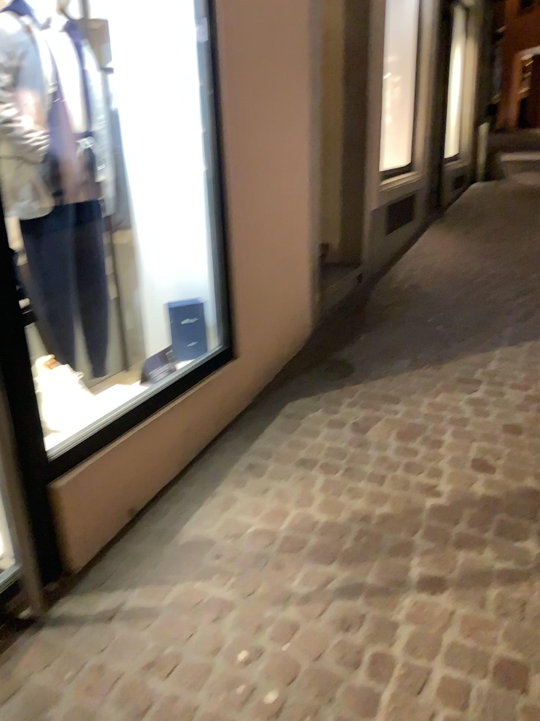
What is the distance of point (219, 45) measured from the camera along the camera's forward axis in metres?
2.38

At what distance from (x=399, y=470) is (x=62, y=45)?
6.74 ft

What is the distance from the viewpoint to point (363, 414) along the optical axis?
8.99 ft

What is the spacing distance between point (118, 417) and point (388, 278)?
10.3 ft

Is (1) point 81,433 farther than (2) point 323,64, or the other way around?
(2) point 323,64

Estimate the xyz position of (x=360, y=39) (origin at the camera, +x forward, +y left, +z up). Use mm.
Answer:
(4191, -641, 2197)

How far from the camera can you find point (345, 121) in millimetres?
4344

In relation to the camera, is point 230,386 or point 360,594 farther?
point 230,386

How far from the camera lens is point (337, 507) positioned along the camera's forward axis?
2094mm

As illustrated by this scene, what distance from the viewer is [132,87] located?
2504 mm

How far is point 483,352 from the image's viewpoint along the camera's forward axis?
3299 millimetres

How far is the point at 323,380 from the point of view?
10.2 feet

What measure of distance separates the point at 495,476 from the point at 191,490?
114 centimetres

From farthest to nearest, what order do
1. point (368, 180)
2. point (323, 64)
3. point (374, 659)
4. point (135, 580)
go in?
1. point (368, 180)
2. point (323, 64)
3. point (135, 580)
4. point (374, 659)

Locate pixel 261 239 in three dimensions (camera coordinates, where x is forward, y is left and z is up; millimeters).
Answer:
(2891, 35, 548)

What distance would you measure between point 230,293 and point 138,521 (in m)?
1.08

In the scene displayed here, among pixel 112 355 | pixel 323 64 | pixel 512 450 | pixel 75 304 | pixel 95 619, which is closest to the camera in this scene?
pixel 95 619

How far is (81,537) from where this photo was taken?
1.84 meters

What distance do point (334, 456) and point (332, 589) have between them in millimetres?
730

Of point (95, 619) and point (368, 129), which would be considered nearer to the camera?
point (95, 619)

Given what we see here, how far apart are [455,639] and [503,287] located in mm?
3257

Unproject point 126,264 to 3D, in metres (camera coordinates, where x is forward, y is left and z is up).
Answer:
(3.65, 0.87, 0.54)

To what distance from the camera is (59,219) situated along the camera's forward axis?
2.36 meters
